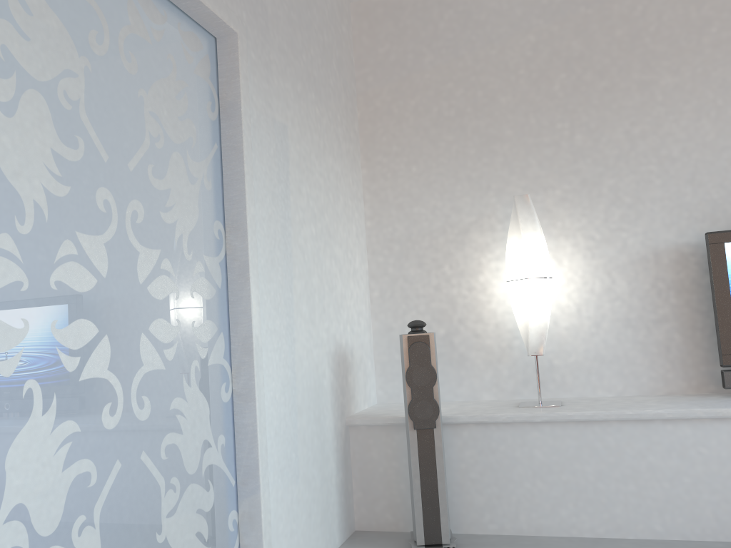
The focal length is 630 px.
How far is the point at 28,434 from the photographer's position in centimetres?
164

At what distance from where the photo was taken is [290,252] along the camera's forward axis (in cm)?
313

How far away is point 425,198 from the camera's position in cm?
429

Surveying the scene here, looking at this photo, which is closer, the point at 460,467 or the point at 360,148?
the point at 460,467

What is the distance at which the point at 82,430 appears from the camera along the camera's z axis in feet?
5.99

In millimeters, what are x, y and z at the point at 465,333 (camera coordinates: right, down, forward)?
(657, 391, 4149)

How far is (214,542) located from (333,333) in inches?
56.4

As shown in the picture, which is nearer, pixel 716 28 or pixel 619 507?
pixel 619 507

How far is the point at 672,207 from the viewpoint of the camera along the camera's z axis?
383cm

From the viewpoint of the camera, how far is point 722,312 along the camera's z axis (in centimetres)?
349

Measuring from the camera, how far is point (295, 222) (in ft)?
10.6

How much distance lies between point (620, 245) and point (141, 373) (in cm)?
298

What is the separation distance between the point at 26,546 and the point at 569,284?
10.7ft

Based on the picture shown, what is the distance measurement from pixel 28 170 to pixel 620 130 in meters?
3.41

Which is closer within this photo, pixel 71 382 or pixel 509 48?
pixel 71 382

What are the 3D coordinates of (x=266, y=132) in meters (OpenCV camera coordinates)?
(-0.47, -0.67, 2.99)

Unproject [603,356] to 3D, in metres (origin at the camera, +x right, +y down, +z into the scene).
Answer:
(1.46, 0.51, 3.89)

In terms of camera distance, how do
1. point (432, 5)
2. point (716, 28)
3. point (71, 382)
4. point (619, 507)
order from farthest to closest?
point (432, 5), point (716, 28), point (619, 507), point (71, 382)

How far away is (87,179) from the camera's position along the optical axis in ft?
6.35

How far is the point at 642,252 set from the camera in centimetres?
386

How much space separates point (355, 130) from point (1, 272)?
309 centimetres

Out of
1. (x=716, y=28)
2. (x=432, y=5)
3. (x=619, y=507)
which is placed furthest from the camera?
(x=432, y=5)

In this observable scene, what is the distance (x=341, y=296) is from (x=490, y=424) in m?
1.13
